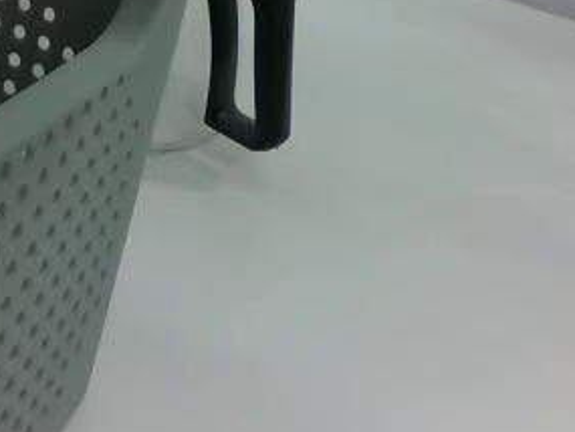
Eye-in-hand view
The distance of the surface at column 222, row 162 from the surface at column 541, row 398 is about 18.9 cm.
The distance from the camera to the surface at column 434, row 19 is 85.8 cm.
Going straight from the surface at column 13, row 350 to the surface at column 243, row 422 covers 15.1 cm.
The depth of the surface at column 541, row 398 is 49.9 cm.
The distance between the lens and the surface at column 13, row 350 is 30.1 cm.
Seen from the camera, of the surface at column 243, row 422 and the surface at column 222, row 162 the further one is the surface at column 222, row 162.
